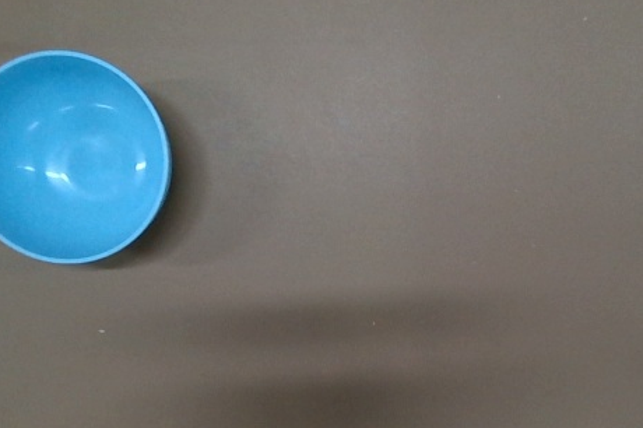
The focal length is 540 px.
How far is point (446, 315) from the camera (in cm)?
41.2
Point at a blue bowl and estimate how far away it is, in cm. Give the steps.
Position in the image: (62, 147)
Edges: (62, 51), (62, 262)
Size in the image = 262 - 51 = 211 px
Actual size ≈ 13.5 cm
Distance from the camera = focal length * actual size / size in the image = 540 * 13.5 / 211 = 34.5 cm
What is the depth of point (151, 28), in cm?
38.5
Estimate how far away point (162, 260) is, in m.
0.402
